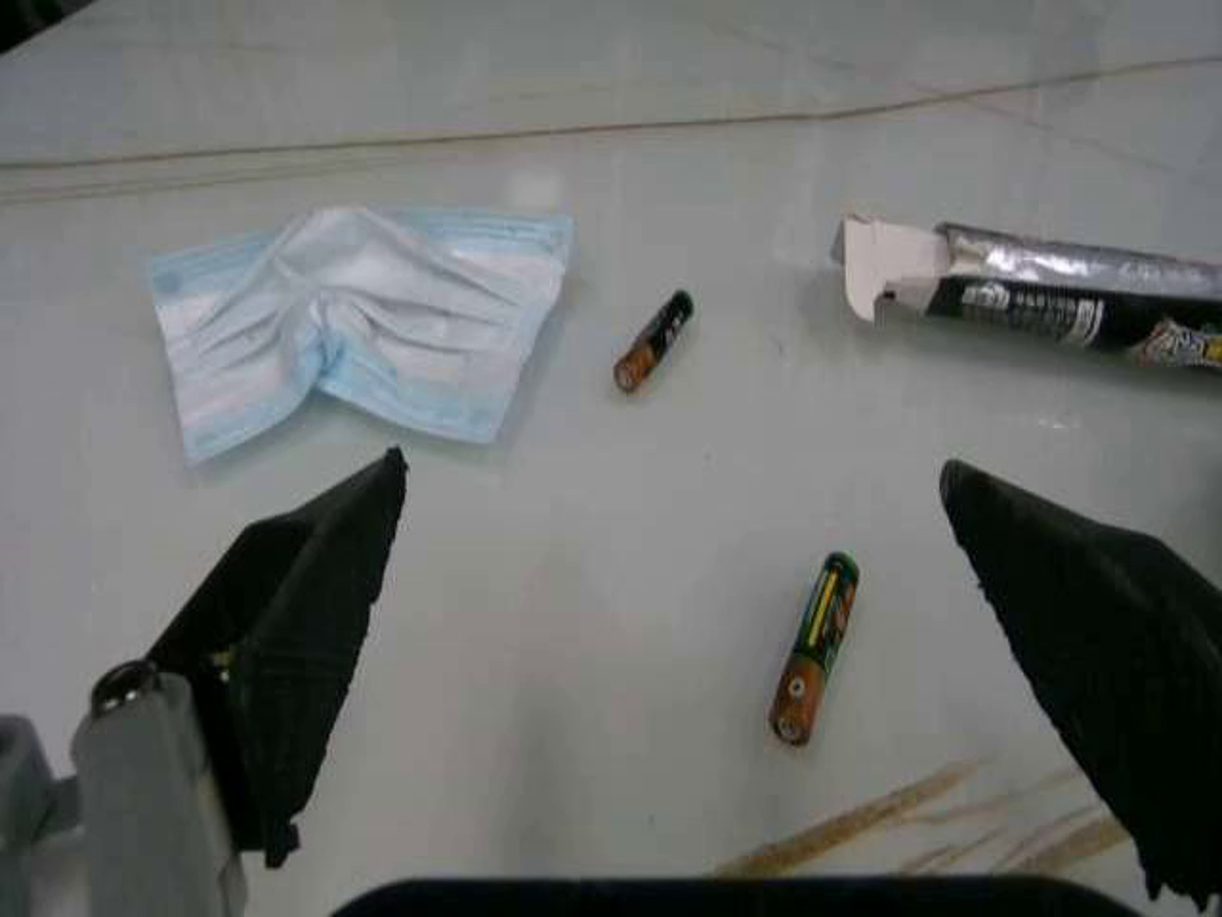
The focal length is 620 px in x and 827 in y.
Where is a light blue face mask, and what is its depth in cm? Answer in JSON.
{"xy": [409, 314], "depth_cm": 23.3}
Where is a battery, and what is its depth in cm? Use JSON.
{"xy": [825, 619], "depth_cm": 14.6}
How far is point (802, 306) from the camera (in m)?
0.227
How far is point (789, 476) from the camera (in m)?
0.181
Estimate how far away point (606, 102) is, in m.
0.339
